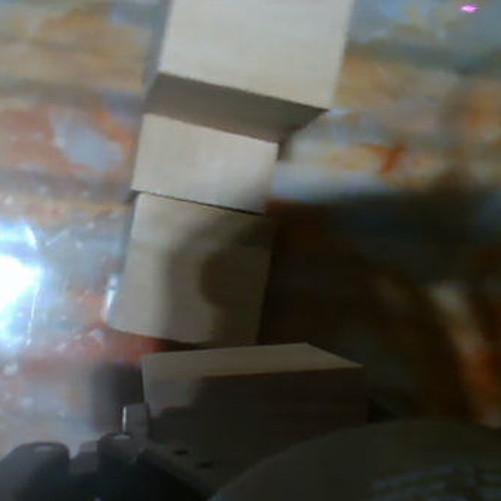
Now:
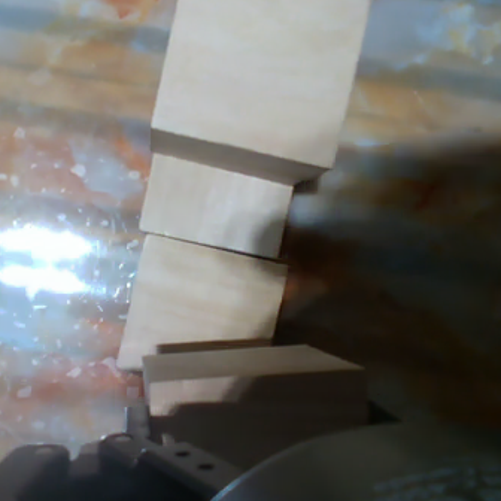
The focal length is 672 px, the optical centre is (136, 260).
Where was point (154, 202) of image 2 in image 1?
[147, 162]
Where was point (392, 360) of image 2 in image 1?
[369, 319]
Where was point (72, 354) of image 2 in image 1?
[58, 327]
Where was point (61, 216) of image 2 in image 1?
[43, 189]
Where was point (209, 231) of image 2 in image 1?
[200, 190]
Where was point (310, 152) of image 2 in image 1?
[309, 93]
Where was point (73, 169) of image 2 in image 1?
[54, 141]
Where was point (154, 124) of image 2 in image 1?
[163, 69]
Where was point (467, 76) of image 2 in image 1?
[422, 49]
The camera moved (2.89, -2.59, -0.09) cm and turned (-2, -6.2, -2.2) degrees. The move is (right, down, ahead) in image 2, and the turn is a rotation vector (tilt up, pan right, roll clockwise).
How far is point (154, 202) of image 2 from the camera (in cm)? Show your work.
In image 1: (147, 162)
Lens distortion: small
Without the rotation = (147, 162) rotated by (2, 6.2, 2.2) degrees = (225, 139)
Shift in x = 225 − 154 = 71 px
Pixels from centre = 225 − 136 = 89 px
Depth = (focal length × move right − pixels from centre × move ahead) / shift = (672 × 2.89 − 89 × (-0.09)) / 71 = (1942.08 − (-8.01)) / 71 = 1950.09 / 71 = 27.5 cm
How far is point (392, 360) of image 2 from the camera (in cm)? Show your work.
In image 1: (369, 319)
Lens distortion: small
Without the rotation = (369, 319) rotated by (2, 6.2, 2.2) degrees = (451, 308)
Shift in x = 451 − 392 = 59 px
Pixels from centre = 451 − 136 = 315 px
Depth = (focal length × move right − pixels from centre × move ahead) / shift = (672 × 2.89 − 315 × (-0.09)) / 59 = (1942.08 − (-28.35)) / 59 = 1970.43 / 59 = 33.4 cm
